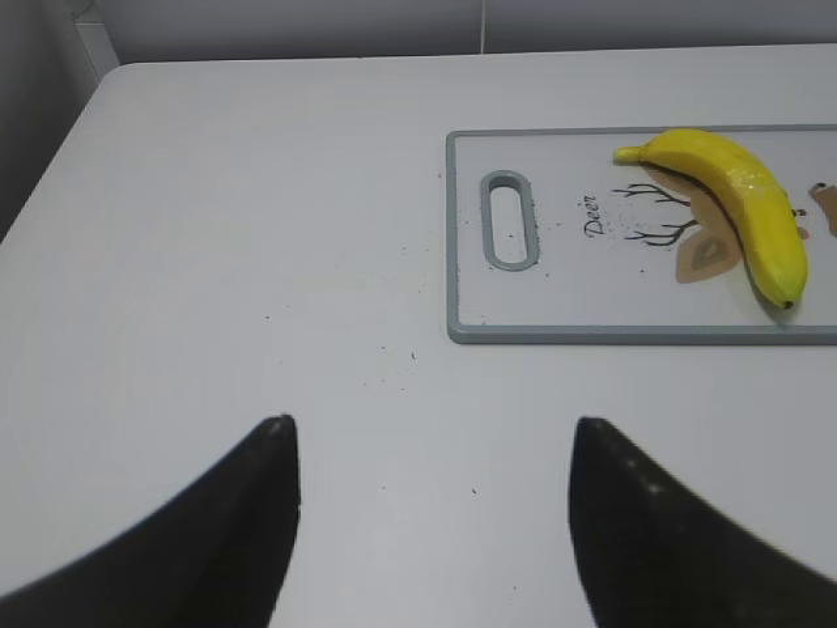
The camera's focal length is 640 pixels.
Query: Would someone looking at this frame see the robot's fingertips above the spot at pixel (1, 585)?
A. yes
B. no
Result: A
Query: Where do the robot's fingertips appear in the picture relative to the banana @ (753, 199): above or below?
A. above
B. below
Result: B
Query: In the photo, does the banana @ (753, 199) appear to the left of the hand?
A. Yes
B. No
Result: B
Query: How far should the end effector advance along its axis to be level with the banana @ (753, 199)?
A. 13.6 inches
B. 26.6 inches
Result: A
